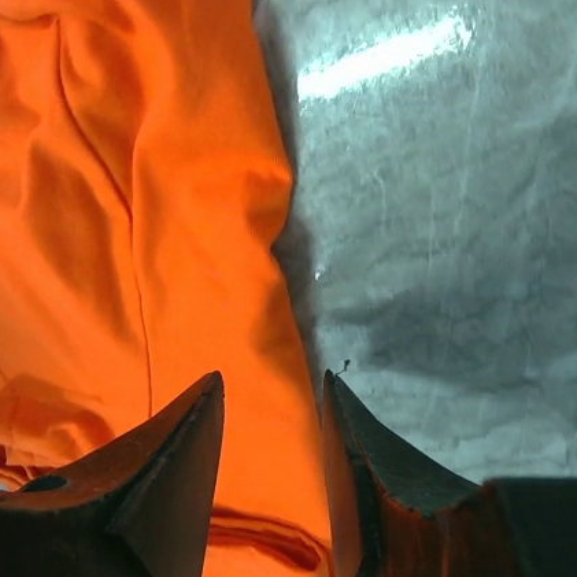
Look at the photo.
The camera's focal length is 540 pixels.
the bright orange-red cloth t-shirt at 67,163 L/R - left
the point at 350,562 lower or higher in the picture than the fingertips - lower
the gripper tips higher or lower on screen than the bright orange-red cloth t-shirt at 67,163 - lower
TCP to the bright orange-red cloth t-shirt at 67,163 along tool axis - 52 millimetres
